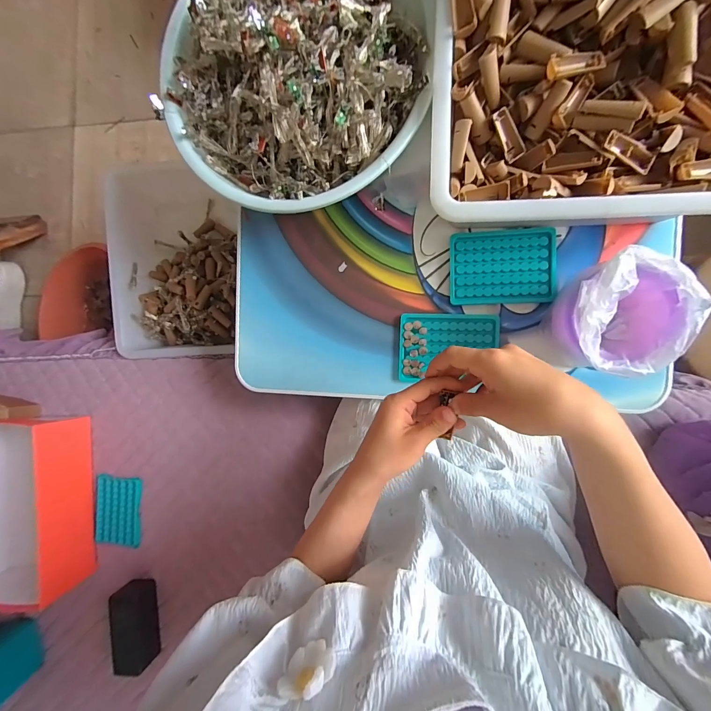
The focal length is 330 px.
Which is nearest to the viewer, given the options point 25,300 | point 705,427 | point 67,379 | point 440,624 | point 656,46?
point 440,624

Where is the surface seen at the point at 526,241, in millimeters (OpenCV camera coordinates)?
(223, -148, 434)

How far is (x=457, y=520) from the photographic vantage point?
385 mm

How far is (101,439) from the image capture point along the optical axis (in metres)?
0.611

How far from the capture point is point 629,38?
0.993 ft

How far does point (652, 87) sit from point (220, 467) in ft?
2.419

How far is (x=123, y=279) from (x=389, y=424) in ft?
2.098

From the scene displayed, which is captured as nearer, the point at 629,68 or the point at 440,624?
the point at 440,624

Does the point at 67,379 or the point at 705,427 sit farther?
the point at 67,379

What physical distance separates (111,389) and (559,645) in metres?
0.728

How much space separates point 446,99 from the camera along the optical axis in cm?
33.7

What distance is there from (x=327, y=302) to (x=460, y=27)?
1.091 feet

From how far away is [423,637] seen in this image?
238mm

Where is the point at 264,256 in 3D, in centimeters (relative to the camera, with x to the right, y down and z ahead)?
(-13.6, -14.8, 49.7)

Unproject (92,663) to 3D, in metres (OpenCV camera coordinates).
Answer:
(-0.477, 0.559, 0.603)

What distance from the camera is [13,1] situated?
1172 mm

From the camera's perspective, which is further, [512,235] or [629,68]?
[512,235]

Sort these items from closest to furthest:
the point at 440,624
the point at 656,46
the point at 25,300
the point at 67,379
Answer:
the point at 440,624, the point at 656,46, the point at 67,379, the point at 25,300

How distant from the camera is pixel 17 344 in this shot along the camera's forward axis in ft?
2.295

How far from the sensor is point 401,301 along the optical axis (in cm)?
47.2

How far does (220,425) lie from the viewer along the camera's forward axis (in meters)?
0.598

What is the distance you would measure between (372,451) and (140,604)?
56.0cm

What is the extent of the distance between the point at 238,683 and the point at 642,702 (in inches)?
9.42
